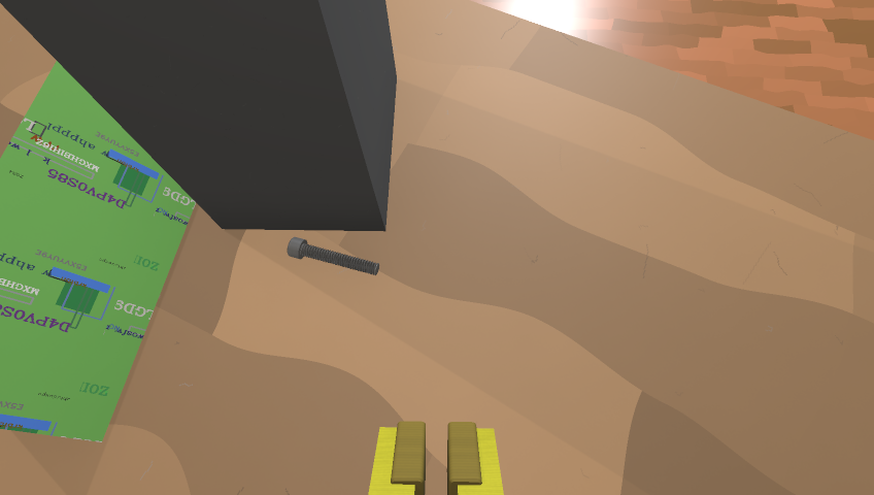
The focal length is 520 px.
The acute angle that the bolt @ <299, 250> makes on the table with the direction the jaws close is 16 deg.
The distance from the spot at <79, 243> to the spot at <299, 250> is 87 millimetres.
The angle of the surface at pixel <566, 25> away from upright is 90 deg.
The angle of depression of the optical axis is 67 deg.
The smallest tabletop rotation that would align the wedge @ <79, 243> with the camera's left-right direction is 80 deg.
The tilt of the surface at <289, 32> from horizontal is 90 deg.
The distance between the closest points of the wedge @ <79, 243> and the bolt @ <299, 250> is 54 millimetres.
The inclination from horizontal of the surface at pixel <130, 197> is 53 deg.
